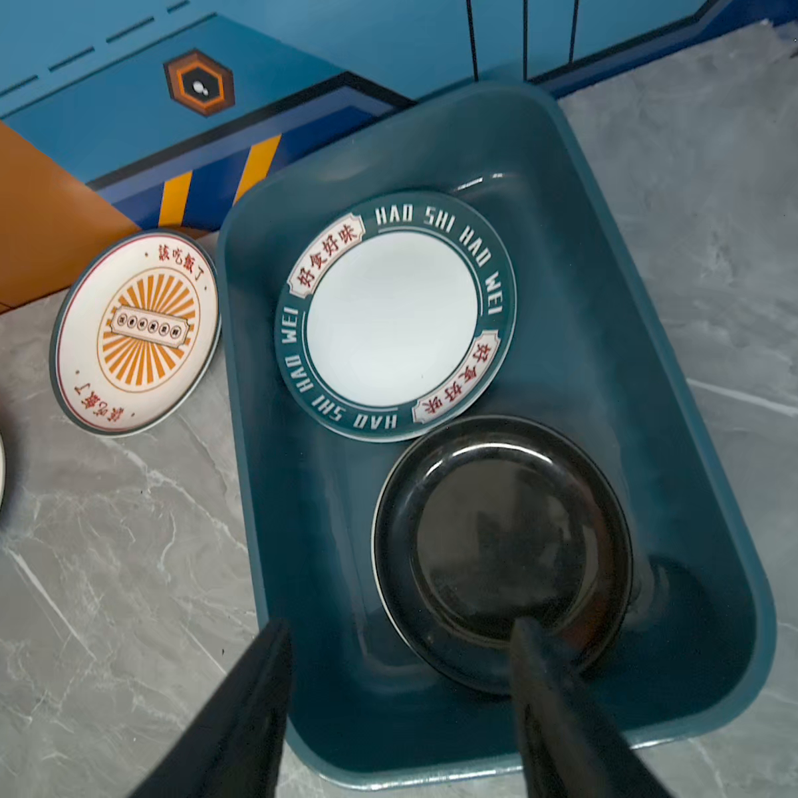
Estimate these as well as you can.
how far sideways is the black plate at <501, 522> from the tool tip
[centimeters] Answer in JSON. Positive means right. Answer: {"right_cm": 6.6}
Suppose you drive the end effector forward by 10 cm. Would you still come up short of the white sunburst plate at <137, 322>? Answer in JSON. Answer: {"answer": true}
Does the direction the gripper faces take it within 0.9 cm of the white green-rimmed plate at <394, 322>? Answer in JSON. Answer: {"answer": false}
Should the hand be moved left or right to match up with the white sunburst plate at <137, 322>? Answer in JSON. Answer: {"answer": "left"}
